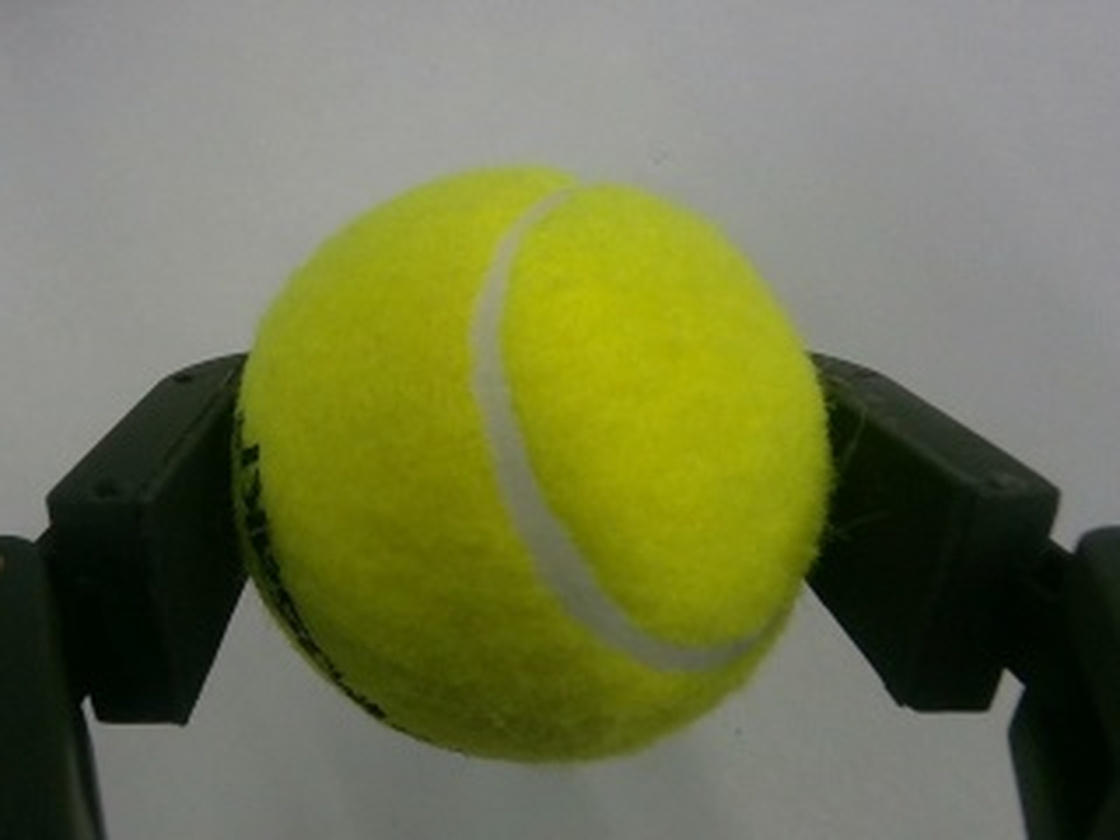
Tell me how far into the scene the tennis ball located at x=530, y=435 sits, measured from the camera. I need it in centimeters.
It's 6.4 centimeters away.
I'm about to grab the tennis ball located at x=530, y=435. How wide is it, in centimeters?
6.3 centimeters or so.
